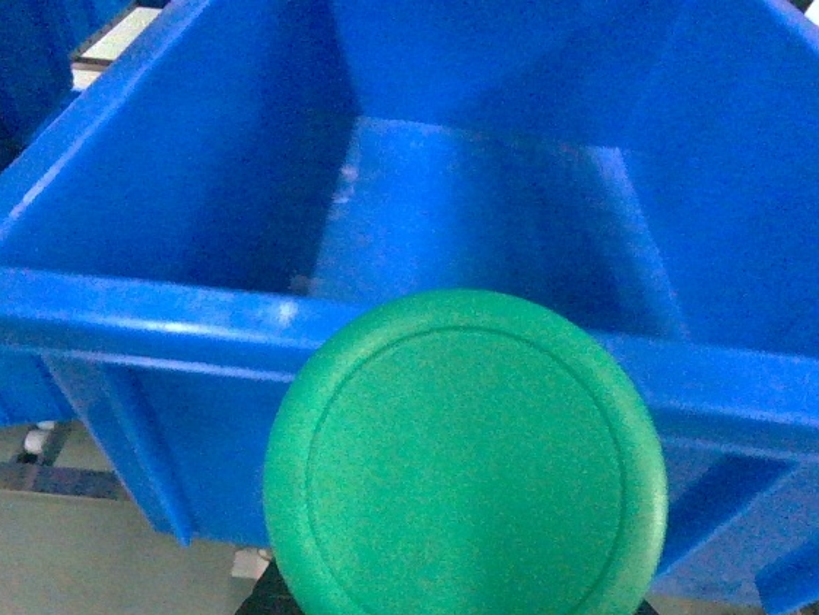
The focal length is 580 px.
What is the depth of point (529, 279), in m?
0.437
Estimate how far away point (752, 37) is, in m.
0.377
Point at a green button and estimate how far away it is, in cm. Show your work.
Location: (466, 490)
Endpoints: (263, 493), (666, 493)
Span in pixels = 666 − 263 = 403 px
Real span ≈ 4.5 cm
Depth = focal length × real span / span in pixels = 580 × 4.5 / 403 = 6.5 cm
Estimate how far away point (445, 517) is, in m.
0.063
